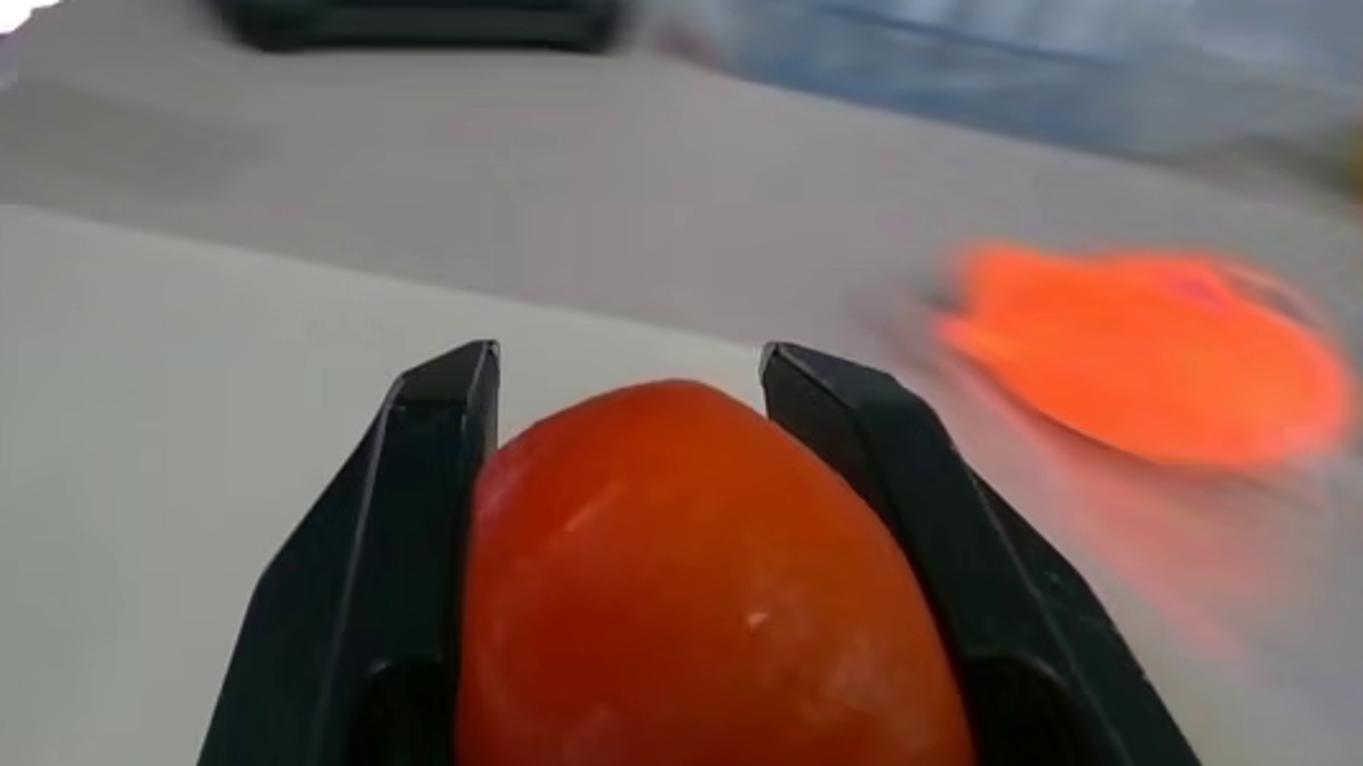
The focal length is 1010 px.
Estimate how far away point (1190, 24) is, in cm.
45.9
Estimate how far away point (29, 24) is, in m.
0.419
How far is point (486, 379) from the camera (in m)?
0.087
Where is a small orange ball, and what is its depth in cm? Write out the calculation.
Location: (705, 657)
Edge pixels: (465, 634), (932, 623)
Span in pixels = √((932 − 465)² + (634 − 623)²) = 467 px
Real span ≈ 2.9 cm
Distance from the camera = focal length × real span / span in pixels = 1010 × 2.9 / 467 = 6.3 cm
